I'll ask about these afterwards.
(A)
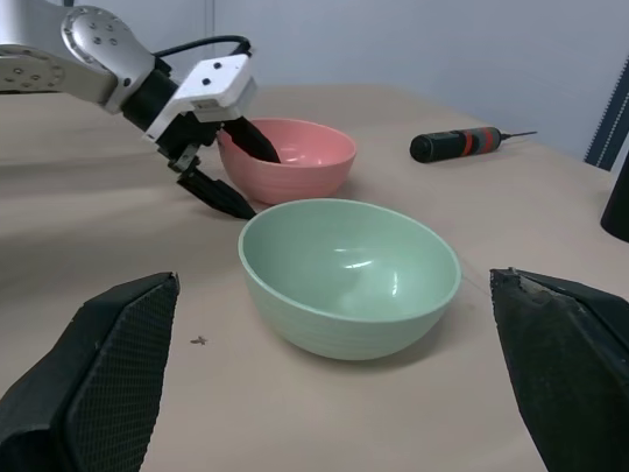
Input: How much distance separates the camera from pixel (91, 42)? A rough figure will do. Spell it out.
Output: Thirty-two centimetres
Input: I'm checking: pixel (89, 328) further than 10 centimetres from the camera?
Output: Nope
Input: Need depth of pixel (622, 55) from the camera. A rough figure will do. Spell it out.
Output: Eighty-one centimetres
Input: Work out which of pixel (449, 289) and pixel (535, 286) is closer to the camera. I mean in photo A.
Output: Pixel (535, 286)
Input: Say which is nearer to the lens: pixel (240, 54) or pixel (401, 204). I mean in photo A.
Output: Pixel (240, 54)
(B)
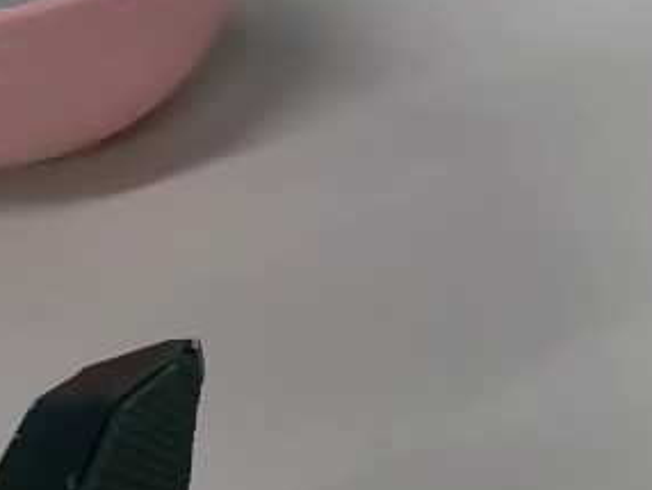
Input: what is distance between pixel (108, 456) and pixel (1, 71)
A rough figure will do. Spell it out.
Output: Fourteen centimetres
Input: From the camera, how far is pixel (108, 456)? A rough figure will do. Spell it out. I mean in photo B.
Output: Seven centimetres
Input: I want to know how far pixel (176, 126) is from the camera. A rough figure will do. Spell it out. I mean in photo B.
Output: Twenty-five centimetres
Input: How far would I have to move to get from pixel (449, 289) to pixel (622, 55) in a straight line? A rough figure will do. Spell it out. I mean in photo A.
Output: Seventy-eight centimetres
